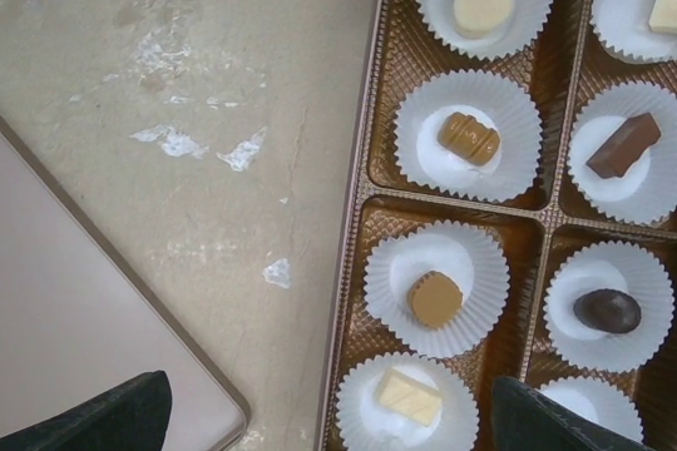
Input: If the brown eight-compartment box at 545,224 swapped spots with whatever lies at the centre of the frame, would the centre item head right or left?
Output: Right
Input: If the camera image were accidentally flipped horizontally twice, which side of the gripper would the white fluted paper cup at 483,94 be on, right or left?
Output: Right
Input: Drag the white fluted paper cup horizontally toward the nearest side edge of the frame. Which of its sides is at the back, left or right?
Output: Left
